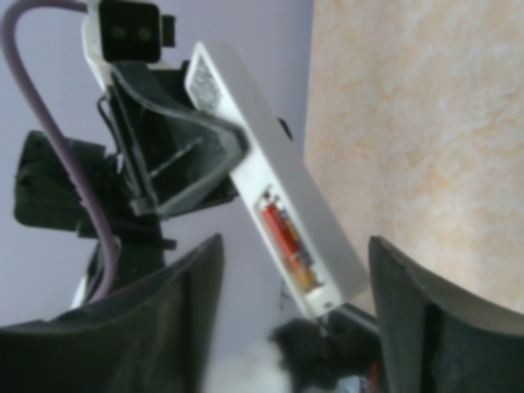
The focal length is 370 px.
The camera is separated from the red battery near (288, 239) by 16.1cm.
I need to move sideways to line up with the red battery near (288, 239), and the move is 0.4cm left.
